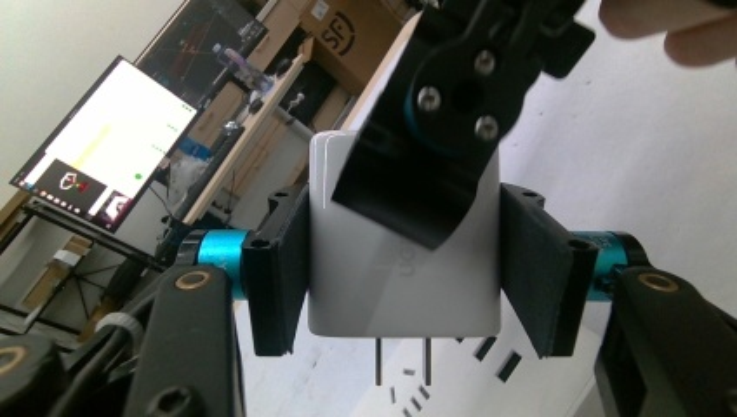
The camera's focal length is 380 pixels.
Would the claim 'the monitor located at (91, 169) sits to the left of the white UGREEN charger from the camera's view' be accurate?
A) no
B) yes
=> B
Is the claim 'the monitor is not on the left side of the photo' correct?
A) yes
B) no
=> B
If the white UGREEN charger were put where the monitor is and the monitor where the white UGREEN charger is, would the monitor be moving away from the camera?
A) yes
B) no
=> B
